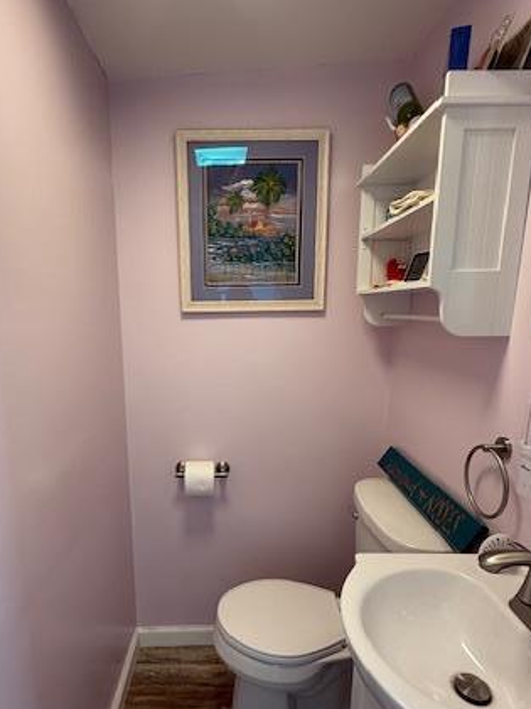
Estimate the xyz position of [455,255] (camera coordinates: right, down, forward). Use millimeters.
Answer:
(432, -215, 1059)

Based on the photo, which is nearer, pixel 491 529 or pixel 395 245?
pixel 491 529

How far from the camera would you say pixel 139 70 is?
61.4 inches

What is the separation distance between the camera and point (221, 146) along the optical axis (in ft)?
5.33

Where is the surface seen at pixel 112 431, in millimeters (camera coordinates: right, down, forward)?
(-567, 289, 1502)

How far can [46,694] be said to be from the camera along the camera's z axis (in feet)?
2.88

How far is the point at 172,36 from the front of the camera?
4.64 ft

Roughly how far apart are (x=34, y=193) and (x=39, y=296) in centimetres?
23

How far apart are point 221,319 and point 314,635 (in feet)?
3.76

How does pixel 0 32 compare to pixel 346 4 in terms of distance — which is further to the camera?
pixel 346 4

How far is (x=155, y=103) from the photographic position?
1.61m

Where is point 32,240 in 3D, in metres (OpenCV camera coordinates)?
(-0.53, -0.25, 0.95)

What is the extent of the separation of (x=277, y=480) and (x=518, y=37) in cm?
147

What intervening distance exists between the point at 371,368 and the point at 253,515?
78 cm

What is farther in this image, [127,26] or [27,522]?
[127,26]

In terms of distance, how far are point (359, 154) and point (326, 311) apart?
56cm

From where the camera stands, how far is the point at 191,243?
64.5 inches

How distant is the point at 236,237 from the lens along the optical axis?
5.45ft

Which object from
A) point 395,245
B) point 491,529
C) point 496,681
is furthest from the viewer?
point 395,245

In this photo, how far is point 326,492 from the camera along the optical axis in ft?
5.84

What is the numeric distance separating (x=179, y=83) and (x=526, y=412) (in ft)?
4.98

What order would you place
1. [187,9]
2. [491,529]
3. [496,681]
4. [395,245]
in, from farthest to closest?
[395,245]
[187,9]
[491,529]
[496,681]

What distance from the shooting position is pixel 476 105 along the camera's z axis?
3.28 ft
